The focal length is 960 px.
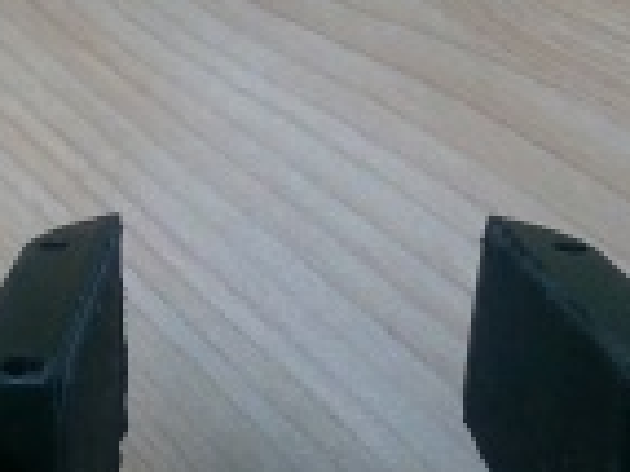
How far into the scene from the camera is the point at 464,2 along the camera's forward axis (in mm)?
180

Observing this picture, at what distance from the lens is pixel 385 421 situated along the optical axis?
5.09 inches

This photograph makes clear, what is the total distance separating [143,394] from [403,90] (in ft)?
0.230

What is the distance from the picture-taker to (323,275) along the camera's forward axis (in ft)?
0.469

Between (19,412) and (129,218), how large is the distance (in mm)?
82

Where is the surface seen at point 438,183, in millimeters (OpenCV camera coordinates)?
(19, -8, 154)

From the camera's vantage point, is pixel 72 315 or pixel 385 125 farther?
pixel 385 125

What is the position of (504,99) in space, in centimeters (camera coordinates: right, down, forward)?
(3.1, -2.3, 16.5)

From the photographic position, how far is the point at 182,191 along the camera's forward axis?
15.2cm

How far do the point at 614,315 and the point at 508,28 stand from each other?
0.104 m

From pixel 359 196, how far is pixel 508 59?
0.040 m

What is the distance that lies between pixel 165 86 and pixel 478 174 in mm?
55

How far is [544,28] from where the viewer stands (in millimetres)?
176

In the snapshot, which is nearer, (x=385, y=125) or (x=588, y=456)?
(x=588, y=456)

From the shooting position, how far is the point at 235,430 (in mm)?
128

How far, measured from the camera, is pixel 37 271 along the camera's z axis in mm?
87

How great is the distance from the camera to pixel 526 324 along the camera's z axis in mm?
90

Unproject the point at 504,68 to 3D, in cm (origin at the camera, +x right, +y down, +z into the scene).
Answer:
(3.2, -2.9, 16.9)

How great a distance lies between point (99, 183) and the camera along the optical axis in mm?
153

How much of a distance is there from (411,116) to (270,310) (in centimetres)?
4.4
